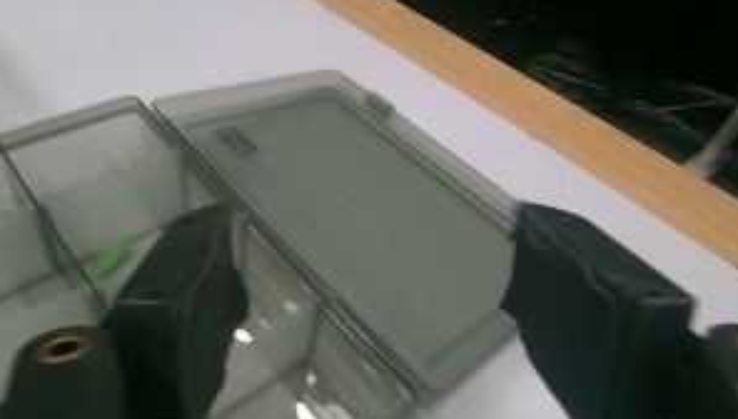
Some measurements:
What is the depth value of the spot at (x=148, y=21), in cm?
38.8cm
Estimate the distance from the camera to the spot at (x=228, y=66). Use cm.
36.5cm
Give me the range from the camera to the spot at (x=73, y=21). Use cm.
37.1cm
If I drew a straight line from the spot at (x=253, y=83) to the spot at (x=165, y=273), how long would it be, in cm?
29.3cm
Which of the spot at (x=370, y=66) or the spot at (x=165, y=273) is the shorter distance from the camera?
The spot at (x=165, y=273)
